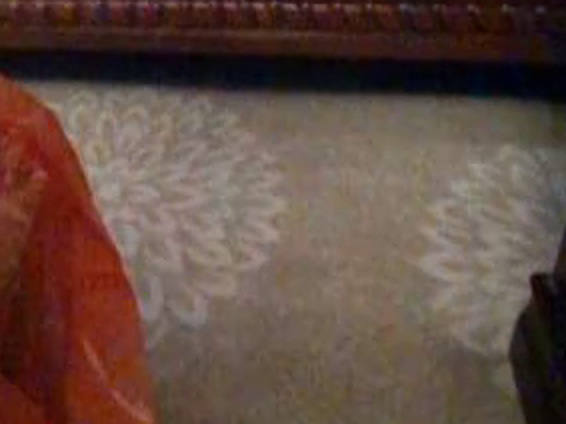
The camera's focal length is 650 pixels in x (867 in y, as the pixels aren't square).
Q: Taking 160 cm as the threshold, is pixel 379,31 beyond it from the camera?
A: no
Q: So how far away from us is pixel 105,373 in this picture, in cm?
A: It's 36.5 cm away.
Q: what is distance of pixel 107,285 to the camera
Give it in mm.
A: Its depth is about 370 mm.
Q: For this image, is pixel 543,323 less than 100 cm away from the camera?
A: yes
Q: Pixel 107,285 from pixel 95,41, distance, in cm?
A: approx 59.1 cm
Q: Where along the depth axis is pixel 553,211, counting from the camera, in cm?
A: It's about 84.5 cm away.
